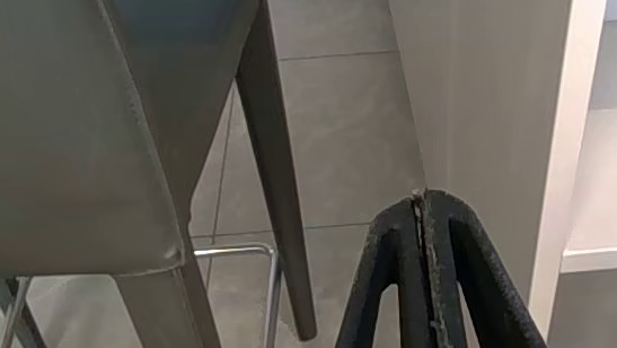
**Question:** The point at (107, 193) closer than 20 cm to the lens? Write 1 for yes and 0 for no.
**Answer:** 0

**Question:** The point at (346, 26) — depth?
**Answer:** 175.8 cm

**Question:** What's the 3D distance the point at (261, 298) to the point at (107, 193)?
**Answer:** 74.5 cm

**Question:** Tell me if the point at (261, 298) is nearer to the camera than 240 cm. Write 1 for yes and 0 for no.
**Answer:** 1

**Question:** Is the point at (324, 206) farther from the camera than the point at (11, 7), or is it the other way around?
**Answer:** The point at (324, 206)

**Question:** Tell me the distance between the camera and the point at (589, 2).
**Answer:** 35.5 cm

